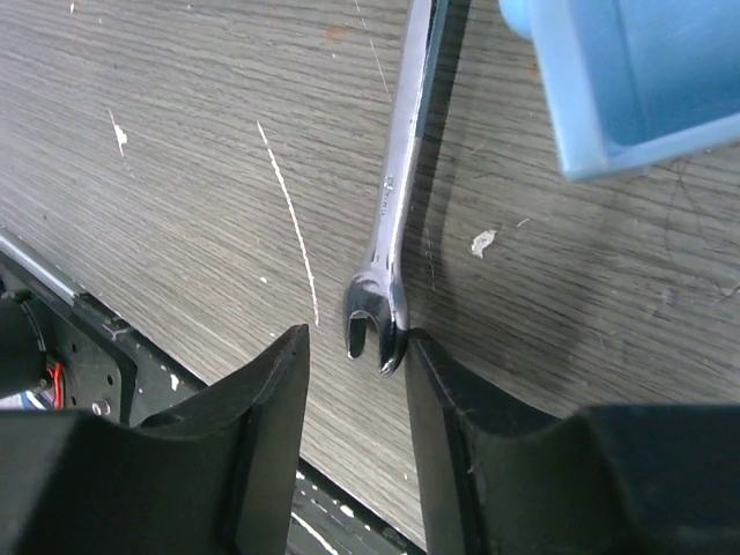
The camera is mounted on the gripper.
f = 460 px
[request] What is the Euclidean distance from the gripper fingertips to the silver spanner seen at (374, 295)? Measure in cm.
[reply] 1.6 centimetres
